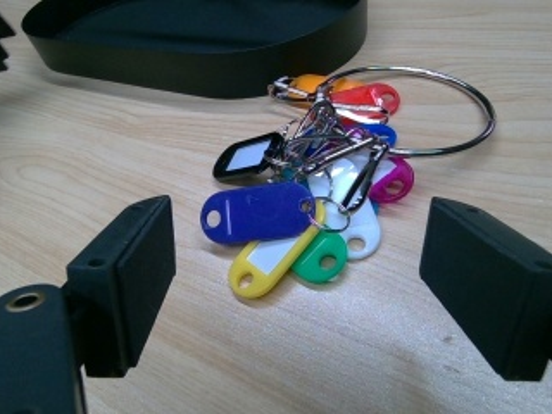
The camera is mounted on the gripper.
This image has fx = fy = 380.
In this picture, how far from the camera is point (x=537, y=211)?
14.5 centimetres.

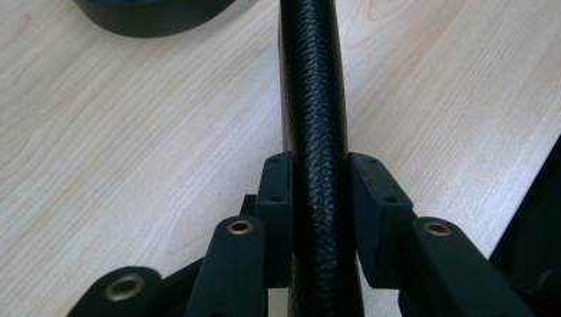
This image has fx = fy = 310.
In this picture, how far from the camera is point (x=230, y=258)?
6.2 centimetres.

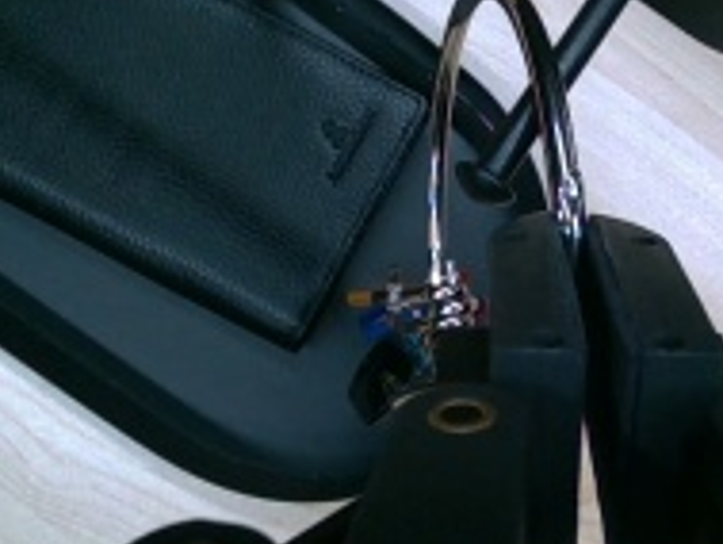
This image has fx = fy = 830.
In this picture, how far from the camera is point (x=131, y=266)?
28.4 centimetres.

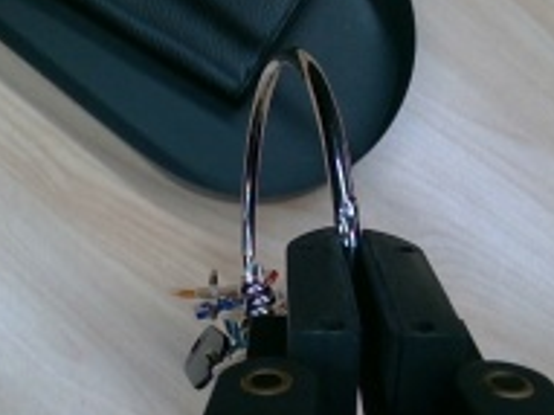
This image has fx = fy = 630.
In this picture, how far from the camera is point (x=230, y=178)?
31.8 centimetres.

